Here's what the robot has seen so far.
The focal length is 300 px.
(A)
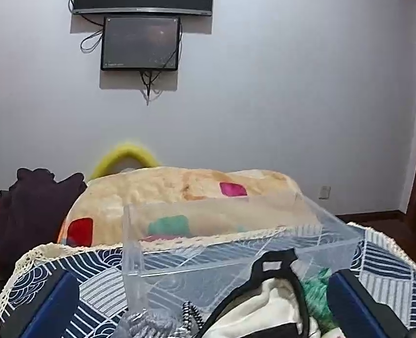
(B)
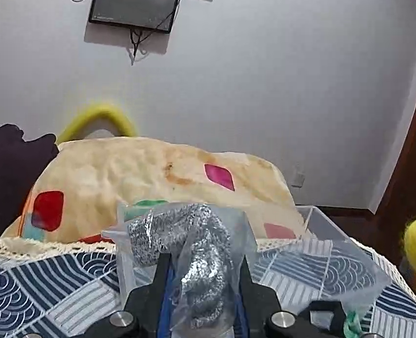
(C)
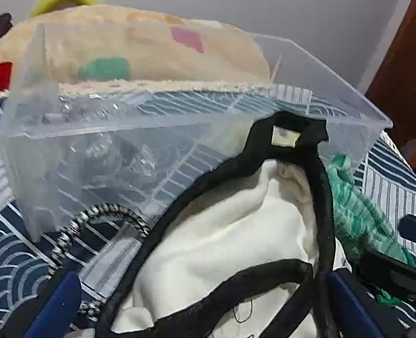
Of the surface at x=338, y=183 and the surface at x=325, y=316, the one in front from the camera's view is the surface at x=325, y=316.
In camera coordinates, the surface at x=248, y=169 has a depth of 127 millimetres.
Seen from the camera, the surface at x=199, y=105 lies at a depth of 292 millimetres.
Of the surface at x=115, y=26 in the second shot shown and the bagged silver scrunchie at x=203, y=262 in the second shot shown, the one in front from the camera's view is the bagged silver scrunchie at x=203, y=262 in the second shot shown.
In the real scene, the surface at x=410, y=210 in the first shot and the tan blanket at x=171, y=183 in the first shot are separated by 2142 millimetres, point to point.
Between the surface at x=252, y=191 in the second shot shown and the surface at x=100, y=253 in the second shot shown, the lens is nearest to the surface at x=100, y=253 in the second shot shown.
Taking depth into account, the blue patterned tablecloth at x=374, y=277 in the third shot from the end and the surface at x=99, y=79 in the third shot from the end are 1521 millimetres apart.
